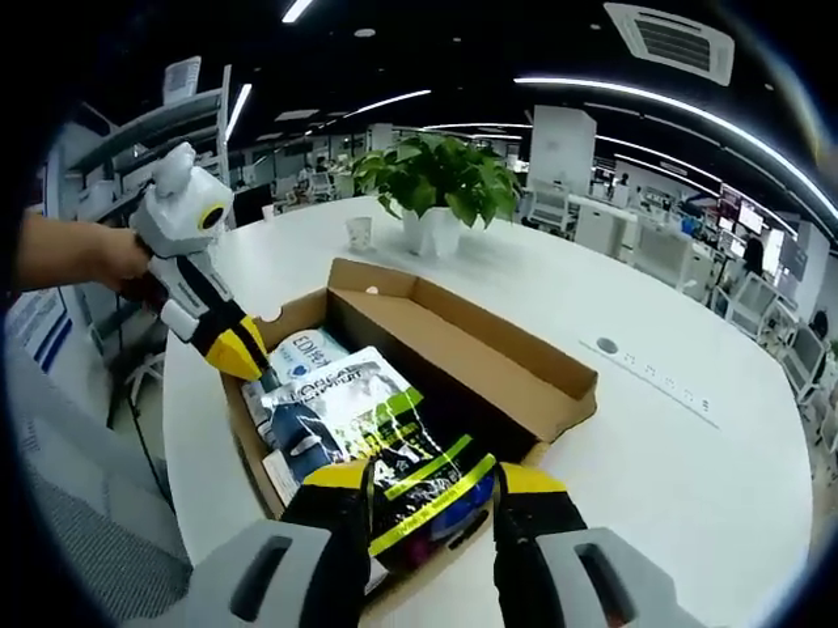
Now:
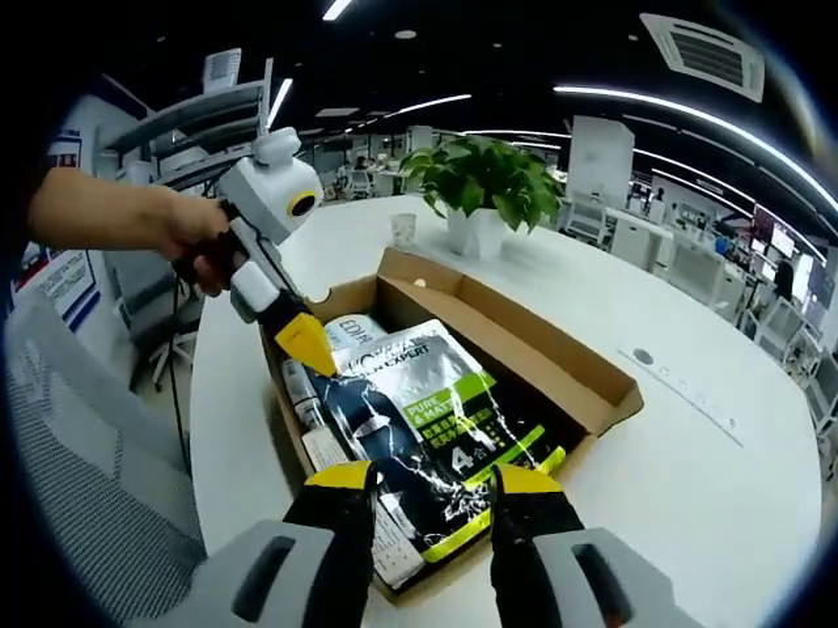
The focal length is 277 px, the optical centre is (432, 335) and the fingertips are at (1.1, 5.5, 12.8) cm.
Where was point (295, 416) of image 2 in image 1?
[257, 439]
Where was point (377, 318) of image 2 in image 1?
[331, 332]
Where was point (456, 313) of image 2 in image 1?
[406, 320]
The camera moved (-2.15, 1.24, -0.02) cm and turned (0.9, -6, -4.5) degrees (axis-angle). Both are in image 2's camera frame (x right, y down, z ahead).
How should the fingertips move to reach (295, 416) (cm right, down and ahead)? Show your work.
Same point in image 1: (257, 439)
Lens distortion: too large to triangulate
Depth by eye ≈ 21.1 cm
Right of the camera ≈ -11.9 cm
Down from the camera ≈ 7.0 cm
From the fingertips = (right, down, depth) - fingertips = (-11.9, 7.0, 21.1) - (1.1, 5.5, 12.8) = (-13.0, 1.5, 8.3) cm
Between the fingers? no
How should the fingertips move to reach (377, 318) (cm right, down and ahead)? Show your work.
Same point in image 1: (331, 332)
Lens distortion: too large to triangulate
Depth by eye ≈ 34.0 cm
Right of the camera = (x - centre x) * depth / focal length = (377 - 432) * 34.0 / 277 = -6.8 cm
Down from the camera = (y - centre y) * depth / focal length = (318 - 335) * 34.0 / 277 = -2.1 cm
From the fingertips = (right, down, depth) - fingertips = (-6.8, -2.1, 34.0) - (1.1, 5.5, 12.8) = (-7.9, -7.6, 21.2) cm
Between the fingers? no
